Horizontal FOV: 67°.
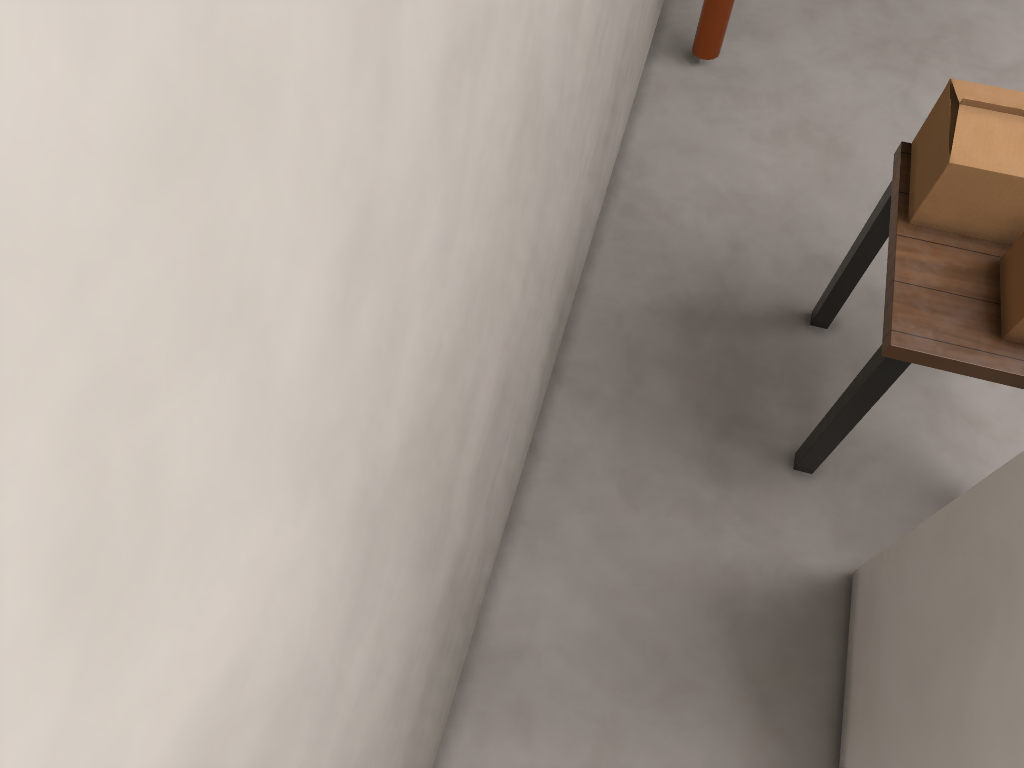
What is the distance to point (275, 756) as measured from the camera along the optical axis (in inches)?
22.78

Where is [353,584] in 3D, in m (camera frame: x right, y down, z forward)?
(-0.137, 0.173, 0.673)

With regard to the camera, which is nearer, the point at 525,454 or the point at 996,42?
the point at 525,454

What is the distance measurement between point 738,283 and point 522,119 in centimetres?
159.0

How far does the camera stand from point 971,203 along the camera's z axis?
1508mm

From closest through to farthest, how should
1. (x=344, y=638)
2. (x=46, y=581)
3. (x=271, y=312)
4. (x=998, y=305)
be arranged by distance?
(x=46, y=581) < (x=271, y=312) < (x=344, y=638) < (x=998, y=305)

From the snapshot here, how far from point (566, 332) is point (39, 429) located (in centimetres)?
202.1

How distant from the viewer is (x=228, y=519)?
1.316 ft

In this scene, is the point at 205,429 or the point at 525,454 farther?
the point at 525,454

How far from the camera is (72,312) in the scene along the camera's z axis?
251mm

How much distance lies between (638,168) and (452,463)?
1.821 m

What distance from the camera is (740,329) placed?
2.253m

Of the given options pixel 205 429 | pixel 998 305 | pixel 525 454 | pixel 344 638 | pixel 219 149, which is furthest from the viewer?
pixel 525 454

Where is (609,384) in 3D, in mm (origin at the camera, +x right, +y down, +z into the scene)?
(270, 1, 2159)

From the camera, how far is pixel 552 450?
2.059 meters

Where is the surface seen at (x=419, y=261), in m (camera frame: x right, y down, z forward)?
(-0.074, -0.098, 0.625)

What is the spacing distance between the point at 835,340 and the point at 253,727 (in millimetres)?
2073

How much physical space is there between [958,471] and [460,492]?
60.95 inches

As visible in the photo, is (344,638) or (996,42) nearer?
(344,638)

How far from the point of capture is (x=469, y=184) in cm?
72.2

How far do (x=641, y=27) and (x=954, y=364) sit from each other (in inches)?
53.19

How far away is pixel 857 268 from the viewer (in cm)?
201.7

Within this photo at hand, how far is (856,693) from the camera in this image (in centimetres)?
170.5
